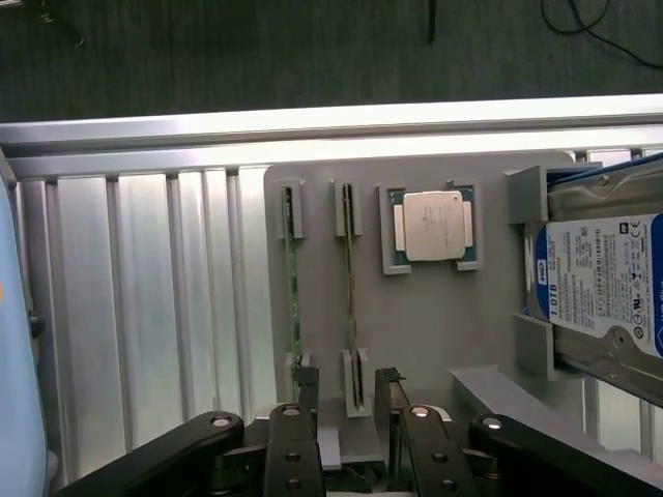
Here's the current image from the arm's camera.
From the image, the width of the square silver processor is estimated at four centimetres.
